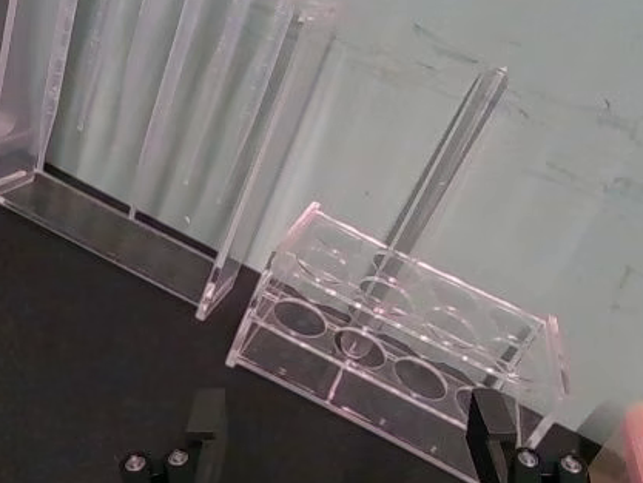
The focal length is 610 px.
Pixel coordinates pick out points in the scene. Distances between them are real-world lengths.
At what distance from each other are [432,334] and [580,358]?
9.2 centimetres

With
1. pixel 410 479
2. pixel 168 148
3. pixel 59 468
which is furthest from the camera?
pixel 168 148

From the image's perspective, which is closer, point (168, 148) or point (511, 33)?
point (511, 33)

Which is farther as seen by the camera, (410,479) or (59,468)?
(410,479)

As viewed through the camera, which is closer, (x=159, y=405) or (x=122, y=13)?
(x=159, y=405)

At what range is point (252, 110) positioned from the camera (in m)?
0.37

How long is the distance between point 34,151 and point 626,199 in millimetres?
351

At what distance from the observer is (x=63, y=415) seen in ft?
0.84

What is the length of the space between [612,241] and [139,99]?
0.30m

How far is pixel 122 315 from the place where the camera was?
1.051 feet

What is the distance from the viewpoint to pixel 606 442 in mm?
354

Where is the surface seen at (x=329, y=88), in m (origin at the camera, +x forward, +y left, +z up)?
(0.351, -0.005, 0.089)

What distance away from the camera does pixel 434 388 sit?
357mm

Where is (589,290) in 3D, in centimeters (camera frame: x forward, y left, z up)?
(35.3, -15.6, -2.9)

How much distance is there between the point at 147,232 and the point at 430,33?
0.21 metres

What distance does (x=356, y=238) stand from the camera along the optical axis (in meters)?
0.37

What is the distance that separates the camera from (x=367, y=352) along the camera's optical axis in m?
0.36

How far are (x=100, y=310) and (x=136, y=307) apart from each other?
0.02 meters

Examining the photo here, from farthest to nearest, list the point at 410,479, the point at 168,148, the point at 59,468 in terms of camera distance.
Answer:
the point at 168,148, the point at 410,479, the point at 59,468

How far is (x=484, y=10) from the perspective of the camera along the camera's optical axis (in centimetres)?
31.1

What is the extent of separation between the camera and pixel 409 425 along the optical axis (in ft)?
1.08

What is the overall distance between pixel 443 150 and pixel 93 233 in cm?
21.5

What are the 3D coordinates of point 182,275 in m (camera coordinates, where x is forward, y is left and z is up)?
(0.367, 0.083, -0.020)
